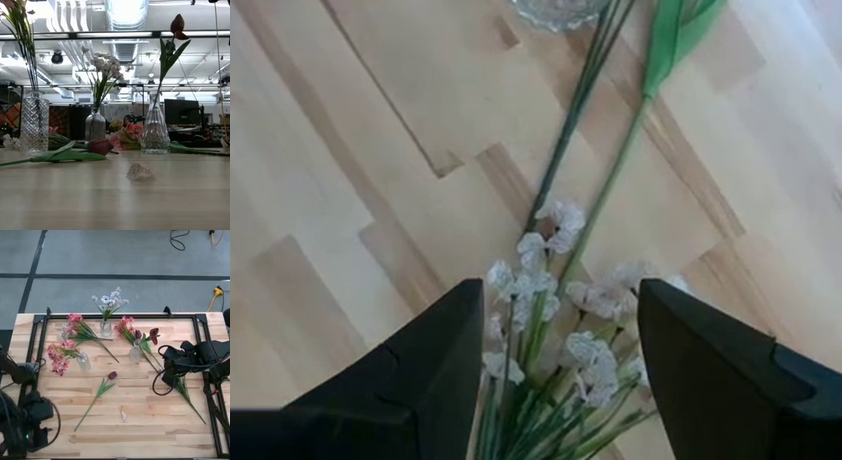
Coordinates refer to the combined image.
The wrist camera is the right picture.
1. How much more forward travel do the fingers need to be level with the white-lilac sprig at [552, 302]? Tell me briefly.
Around 0.167 metres to go.
